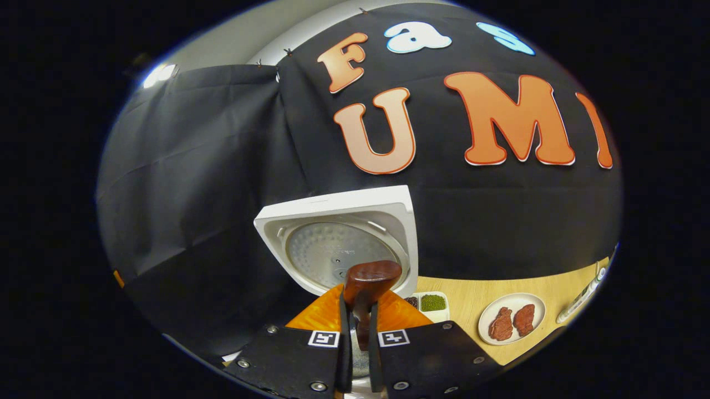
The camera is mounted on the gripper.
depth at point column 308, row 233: 215 millimeters
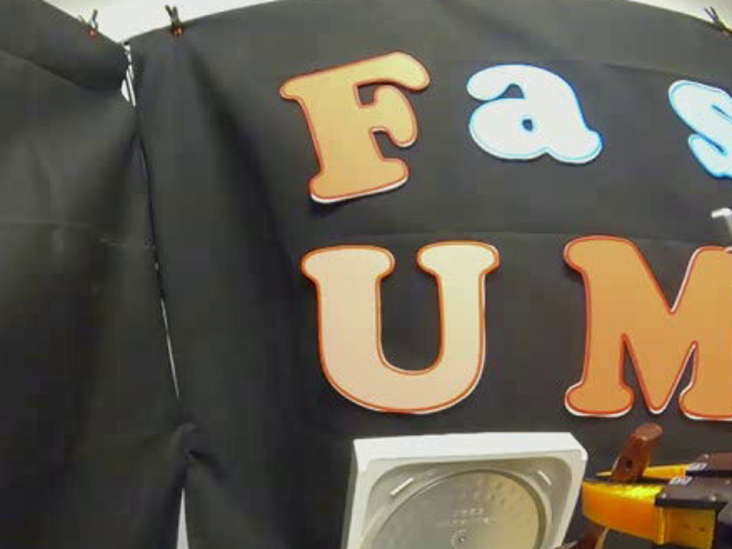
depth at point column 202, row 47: 1098 millimeters
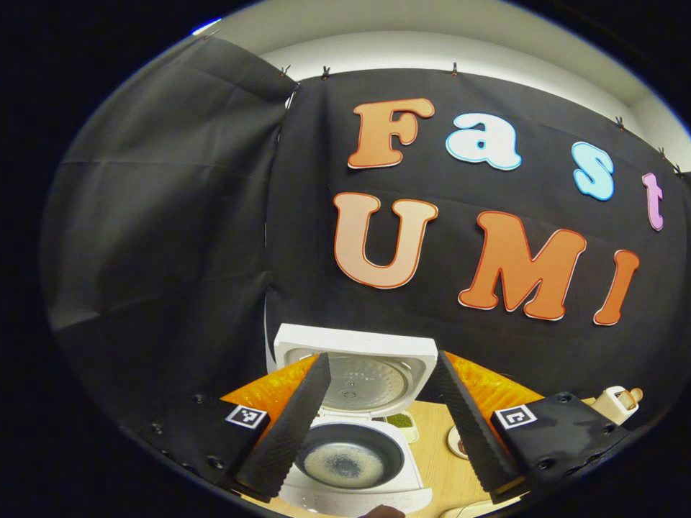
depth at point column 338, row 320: 807 millimeters
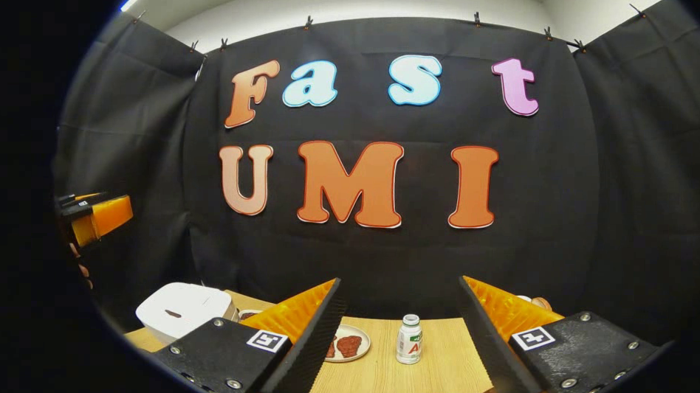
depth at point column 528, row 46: 608 millimeters
